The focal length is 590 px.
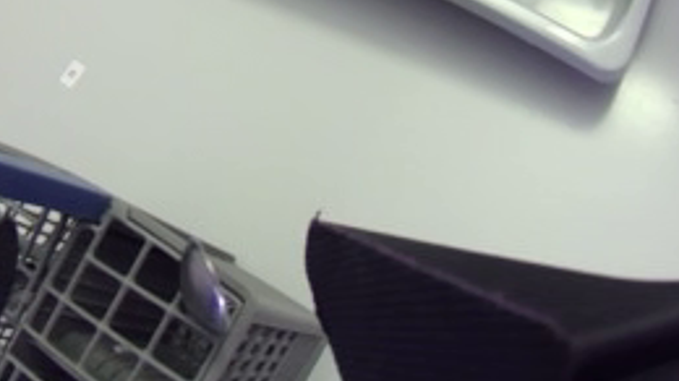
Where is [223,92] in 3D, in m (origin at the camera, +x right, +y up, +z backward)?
(-0.067, 0.057, -0.335)

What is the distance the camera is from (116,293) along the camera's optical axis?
0.182 m

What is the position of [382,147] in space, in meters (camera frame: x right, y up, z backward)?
(0.022, 0.021, -0.303)

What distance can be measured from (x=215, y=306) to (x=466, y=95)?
18.8 centimetres

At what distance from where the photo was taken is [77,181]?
18.0 centimetres

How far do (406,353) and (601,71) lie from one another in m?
0.215

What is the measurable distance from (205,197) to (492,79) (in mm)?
166

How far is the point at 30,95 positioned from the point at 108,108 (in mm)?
76

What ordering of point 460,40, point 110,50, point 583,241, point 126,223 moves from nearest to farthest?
point 126,223, point 583,241, point 460,40, point 110,50

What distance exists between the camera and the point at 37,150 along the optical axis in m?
0.358

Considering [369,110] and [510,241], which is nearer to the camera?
[510,241]

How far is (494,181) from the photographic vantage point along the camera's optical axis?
284 mm

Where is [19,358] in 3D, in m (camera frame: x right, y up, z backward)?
(-0.105, -0.063, -0.178)

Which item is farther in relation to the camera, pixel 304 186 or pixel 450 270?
pixel 304 186

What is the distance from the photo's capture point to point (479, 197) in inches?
11.18

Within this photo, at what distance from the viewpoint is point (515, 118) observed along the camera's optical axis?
0.947ft

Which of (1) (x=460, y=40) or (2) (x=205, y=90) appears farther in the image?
(2) (x=205, y=90)

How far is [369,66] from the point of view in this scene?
1.038 ft

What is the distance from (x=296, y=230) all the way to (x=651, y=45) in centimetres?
21.1

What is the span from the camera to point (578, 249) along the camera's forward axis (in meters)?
0.265

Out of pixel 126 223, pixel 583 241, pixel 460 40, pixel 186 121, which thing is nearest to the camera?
pixel 126 223

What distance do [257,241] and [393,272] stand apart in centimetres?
22.4

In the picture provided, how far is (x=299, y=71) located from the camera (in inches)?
12.83
